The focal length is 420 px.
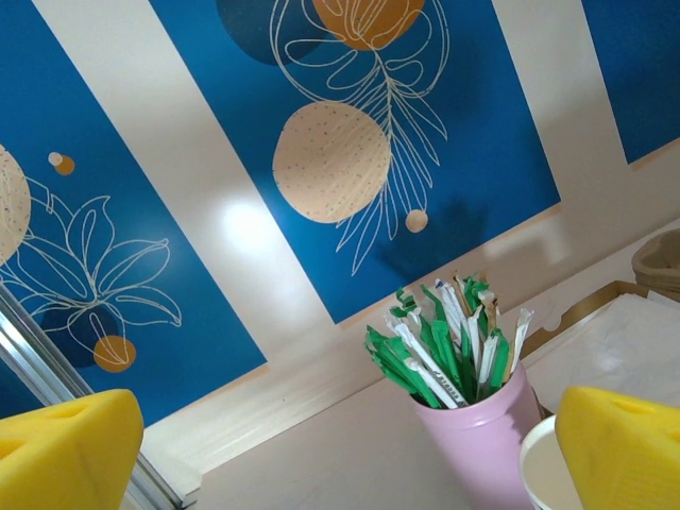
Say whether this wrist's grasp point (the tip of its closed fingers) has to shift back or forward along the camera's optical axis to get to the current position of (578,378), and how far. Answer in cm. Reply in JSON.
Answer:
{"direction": "forward", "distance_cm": 38.0}

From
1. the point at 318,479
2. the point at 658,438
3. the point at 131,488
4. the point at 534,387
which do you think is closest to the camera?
the point at 658,438

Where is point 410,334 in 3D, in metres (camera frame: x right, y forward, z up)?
(0.057, 0.343, -0.065)

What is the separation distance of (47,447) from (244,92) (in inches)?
22.25

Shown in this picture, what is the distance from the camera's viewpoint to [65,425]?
0.243 feet

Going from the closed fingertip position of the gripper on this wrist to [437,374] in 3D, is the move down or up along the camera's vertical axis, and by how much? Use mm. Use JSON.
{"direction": "down", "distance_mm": 65}

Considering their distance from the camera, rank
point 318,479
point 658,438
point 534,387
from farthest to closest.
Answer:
point 318,479
point 534,387
point 658,438

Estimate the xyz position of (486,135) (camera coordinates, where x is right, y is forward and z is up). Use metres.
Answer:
(0.220, 0.629, 0.180)

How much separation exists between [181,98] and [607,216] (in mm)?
688

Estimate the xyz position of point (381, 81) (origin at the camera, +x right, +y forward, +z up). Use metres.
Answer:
(0.058, 0.589, 0.245)

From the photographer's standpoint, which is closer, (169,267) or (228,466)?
(169,267)

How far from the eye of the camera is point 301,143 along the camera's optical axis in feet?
1.949

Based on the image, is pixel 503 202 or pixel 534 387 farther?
pixel 503 202

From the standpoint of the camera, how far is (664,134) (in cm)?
67.0

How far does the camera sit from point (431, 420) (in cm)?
37.0

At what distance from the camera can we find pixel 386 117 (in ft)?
1.976

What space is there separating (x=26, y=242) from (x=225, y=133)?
0.315 meters

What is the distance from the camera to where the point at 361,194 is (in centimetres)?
62.5

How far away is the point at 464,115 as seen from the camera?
61.7cm

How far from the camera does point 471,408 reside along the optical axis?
1.132 feet

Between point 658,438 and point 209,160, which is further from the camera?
point 209,160

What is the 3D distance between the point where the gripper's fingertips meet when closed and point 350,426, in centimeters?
58.7

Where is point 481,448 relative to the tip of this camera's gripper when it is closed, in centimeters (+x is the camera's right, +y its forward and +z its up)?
(12.1, 26.8, -13.4)

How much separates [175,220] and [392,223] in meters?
0.319

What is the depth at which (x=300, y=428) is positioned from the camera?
689 mm

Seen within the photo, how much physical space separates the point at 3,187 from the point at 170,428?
428mm

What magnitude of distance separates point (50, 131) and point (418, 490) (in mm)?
644
